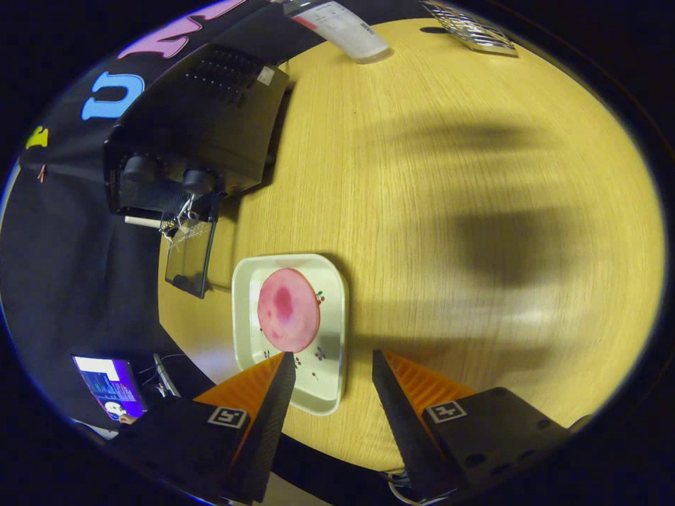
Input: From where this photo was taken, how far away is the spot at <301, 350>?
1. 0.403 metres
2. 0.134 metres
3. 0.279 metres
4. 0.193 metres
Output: 4.
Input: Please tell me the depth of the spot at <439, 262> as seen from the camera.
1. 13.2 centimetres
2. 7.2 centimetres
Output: 1.
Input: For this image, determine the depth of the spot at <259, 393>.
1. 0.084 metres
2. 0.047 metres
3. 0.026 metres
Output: 1.
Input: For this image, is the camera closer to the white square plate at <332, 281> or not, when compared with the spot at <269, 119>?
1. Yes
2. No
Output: 1.
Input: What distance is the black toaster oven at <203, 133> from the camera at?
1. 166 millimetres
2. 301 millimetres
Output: 1.
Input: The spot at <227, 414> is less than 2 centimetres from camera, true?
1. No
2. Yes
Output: 1.
